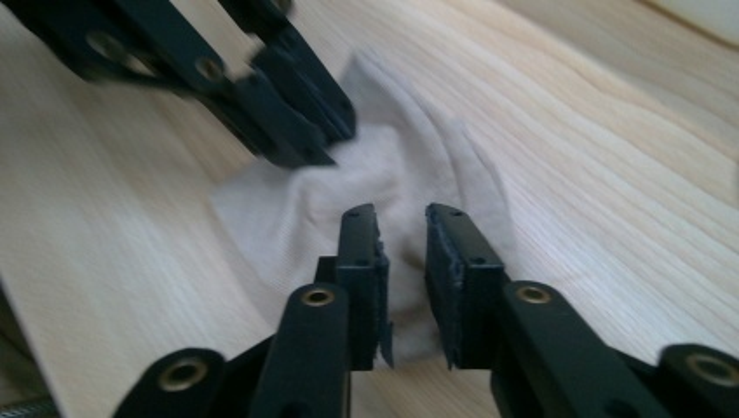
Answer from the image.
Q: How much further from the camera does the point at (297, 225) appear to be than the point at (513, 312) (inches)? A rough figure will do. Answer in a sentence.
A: Depth-wise, the point at (297, 225) exceeds the point at (513, 312) by 2 in.
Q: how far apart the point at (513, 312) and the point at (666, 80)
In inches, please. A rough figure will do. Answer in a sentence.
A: The direct distance between the point at (513, 312) and the point at (666, 80) works out to 6 in.
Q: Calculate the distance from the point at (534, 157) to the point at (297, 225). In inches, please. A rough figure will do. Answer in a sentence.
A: The point at (534, 157) and the point at (297, 225) sit about 4 in from each other.
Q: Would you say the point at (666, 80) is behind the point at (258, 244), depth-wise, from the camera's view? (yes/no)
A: Yes.
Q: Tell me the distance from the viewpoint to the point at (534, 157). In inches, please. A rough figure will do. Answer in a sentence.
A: The point at (534, 157) sits 6 in from the camera.
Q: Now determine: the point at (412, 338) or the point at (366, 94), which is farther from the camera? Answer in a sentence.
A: Comparing how far the point at (412, 338) and the point at (366, 94) are from the camera, the farther is the point at (366, 94).
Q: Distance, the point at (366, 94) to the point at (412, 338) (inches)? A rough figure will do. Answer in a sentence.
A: The 3D distance between the point at (366, 94) and the point at (412, 338) comes to 3 in.
